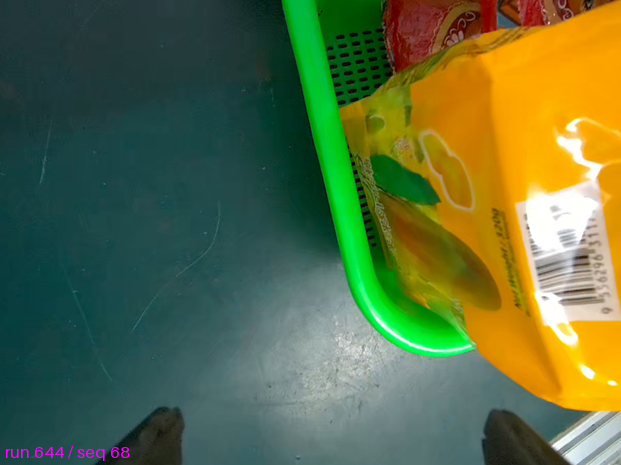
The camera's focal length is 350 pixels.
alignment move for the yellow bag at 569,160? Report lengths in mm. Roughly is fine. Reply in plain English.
Roughly 68 millimetres right and 61 millimetres up.
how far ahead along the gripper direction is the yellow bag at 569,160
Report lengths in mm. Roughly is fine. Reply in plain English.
Around 36 millimetres to go.
